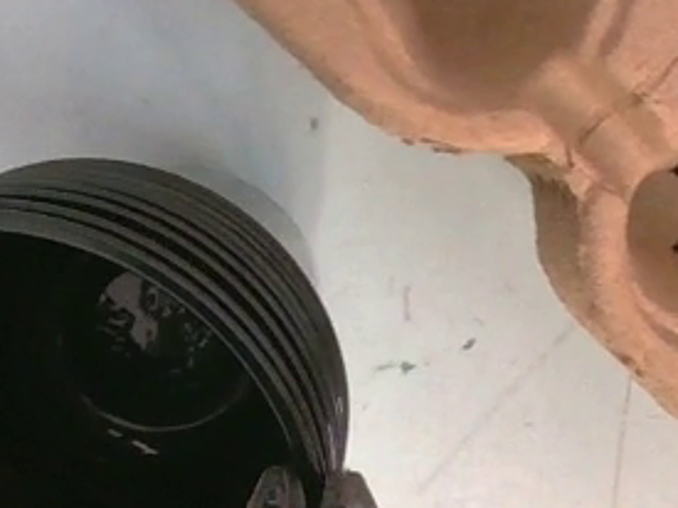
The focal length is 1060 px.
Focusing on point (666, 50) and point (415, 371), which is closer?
point (666, 50)

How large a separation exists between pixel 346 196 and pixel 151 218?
0.118m

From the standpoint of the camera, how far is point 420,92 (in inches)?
8.13

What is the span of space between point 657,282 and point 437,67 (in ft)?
0.216

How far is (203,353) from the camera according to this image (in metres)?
0.242

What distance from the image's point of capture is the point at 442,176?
0.287 m

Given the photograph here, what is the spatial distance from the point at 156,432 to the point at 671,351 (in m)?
0.113

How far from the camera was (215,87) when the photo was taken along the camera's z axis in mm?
277

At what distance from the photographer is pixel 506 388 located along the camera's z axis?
0.298 meters

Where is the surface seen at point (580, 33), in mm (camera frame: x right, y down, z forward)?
(46, -42, 209)

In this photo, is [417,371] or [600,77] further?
[417,371]

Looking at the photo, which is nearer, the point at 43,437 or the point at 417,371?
the point at 43,437

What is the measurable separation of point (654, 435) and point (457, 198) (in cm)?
9.2

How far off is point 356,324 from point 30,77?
0.106 m

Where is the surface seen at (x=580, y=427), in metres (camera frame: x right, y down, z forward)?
(0.070, 0.050, 0.302)

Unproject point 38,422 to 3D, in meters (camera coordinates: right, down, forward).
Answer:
(-0.065, 0.036, 0.225)

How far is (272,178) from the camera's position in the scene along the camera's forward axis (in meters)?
0.282

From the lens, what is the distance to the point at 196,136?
0.912 ft

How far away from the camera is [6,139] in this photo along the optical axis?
273 mm

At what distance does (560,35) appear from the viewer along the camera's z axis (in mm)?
214

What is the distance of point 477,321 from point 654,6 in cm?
11.2
